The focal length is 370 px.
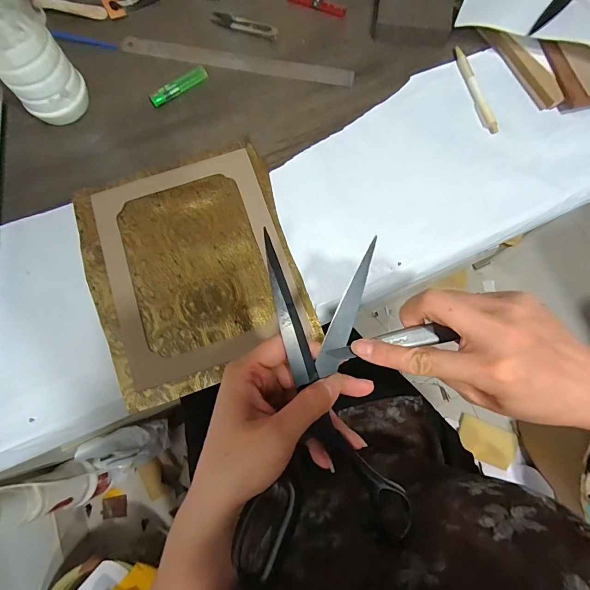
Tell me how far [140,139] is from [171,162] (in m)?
0.06

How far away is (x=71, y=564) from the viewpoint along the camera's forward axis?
90.8cm

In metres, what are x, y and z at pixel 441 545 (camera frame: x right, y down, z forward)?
(0.097, 0.166, 0.244)

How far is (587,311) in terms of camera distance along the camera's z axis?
1115 millimetres

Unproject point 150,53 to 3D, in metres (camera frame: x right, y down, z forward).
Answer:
(-0.200, -0.335, 0.509)

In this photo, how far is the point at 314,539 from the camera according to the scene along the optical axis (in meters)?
0.29

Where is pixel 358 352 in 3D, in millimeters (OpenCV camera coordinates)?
(44, 40, 255)

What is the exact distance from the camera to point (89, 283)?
426 millimetres

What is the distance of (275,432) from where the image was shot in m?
0.22

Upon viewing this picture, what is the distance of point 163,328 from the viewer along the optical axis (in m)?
0.41

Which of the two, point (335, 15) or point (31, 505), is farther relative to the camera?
point (31, 505)

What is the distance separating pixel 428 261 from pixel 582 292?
3.305 ft

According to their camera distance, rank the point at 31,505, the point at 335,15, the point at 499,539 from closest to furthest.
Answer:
the point at 499,539 < the point at 335,15 < the point at 31,505

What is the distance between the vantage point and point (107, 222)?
17.46 inches

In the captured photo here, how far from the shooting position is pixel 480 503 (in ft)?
0.84

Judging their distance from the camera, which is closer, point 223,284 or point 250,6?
point 223,284

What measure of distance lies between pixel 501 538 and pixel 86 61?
67.8cm

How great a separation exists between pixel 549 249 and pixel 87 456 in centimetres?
143.9

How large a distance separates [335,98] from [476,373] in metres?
0.41

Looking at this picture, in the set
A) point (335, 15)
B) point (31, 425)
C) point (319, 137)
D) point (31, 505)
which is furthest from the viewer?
point (31, 505)

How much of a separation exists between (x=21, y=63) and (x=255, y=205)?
0.28m

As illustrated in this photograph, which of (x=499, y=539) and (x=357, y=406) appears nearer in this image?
(x=499, y=539)

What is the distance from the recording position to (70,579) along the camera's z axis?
0.75 meters
